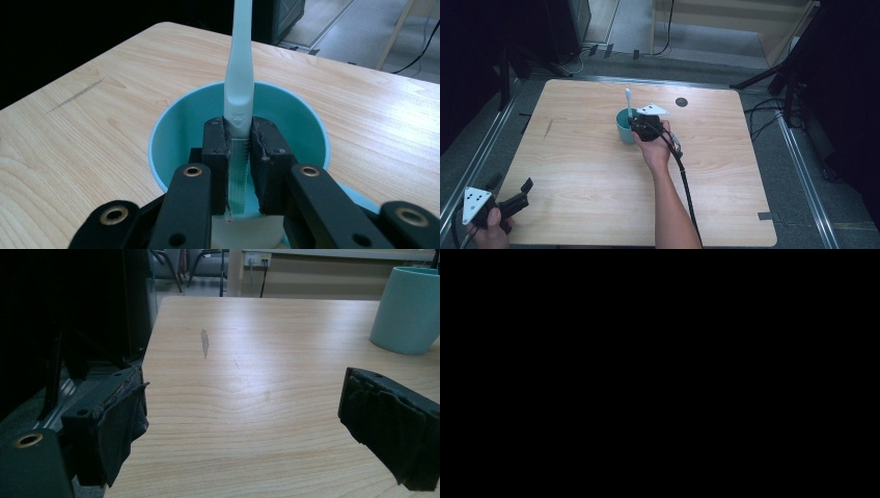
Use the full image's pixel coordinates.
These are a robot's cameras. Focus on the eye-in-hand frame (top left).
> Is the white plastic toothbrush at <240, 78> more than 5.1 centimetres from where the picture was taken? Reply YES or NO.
YES.
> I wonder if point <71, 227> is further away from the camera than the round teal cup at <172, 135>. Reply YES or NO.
YES.
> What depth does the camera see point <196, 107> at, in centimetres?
Its depth is about 14.4 centimetres.
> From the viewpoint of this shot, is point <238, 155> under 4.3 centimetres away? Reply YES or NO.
NO.
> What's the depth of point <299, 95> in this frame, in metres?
Approximately 0.273 metres.
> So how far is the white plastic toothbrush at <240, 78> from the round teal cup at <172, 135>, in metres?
roughly 0.063 metres
